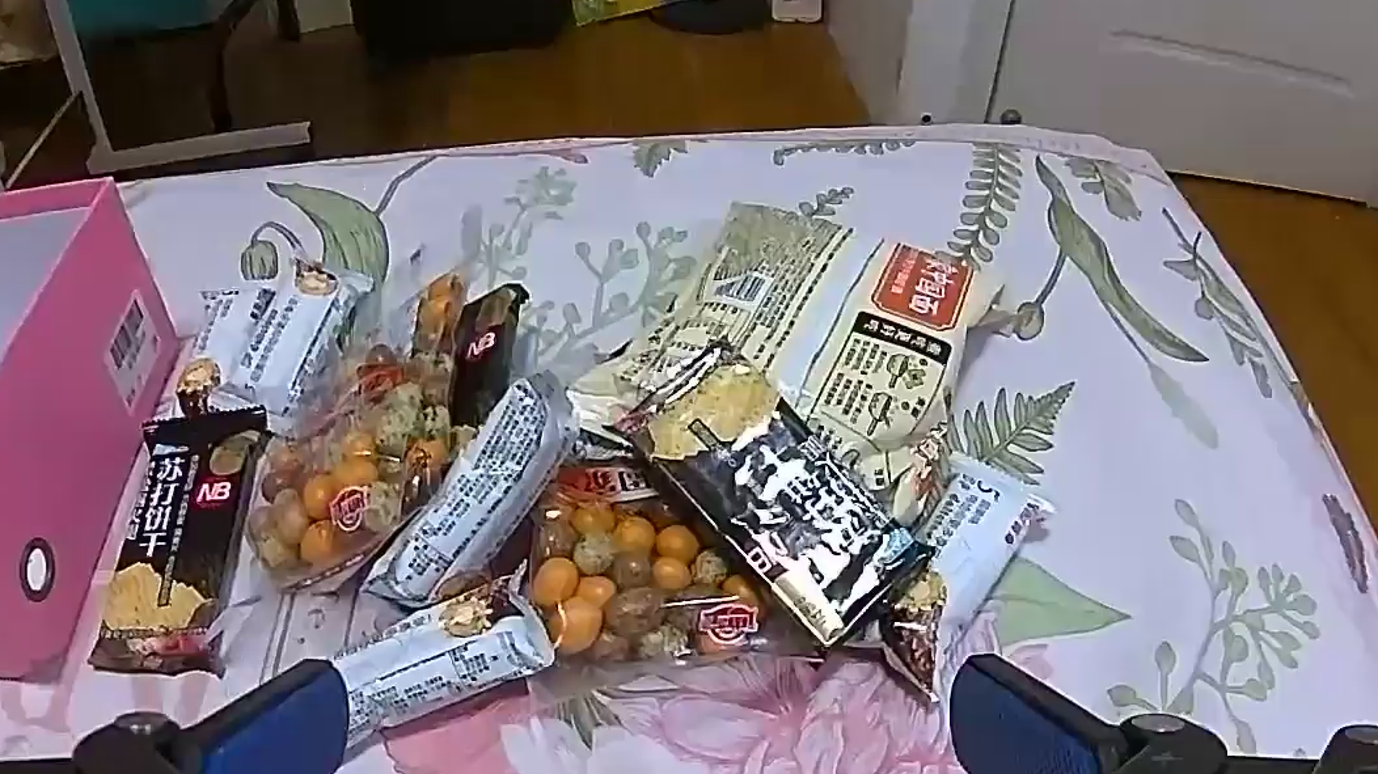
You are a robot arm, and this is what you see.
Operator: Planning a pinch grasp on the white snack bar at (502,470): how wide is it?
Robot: 3.1 centimeters
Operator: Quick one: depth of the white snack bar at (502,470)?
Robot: 32.7 centimeters
